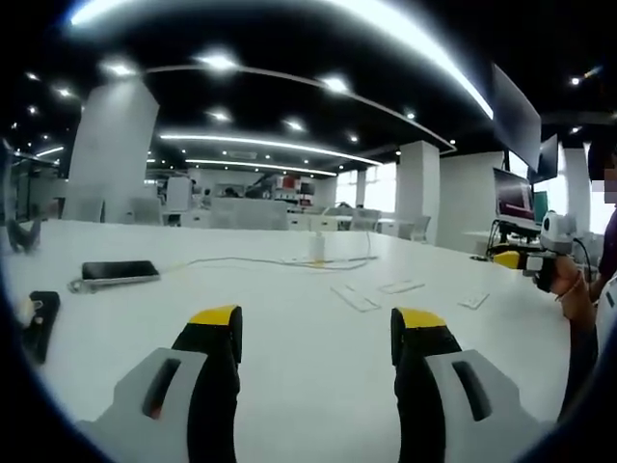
Between the table at (288, 386) and the spot at (449, 149), the object deeper in the scene is the spot at (449, 149).
The Euclidean distance from the spot at (449, 149) to the table at (288, 386) measures 5.74 meters.
The camera sees the spot at (319, 66) at a depth of 2.19 meters.
From where the picture was taken, the spot at (355, 116) is about 3.64 meters away.
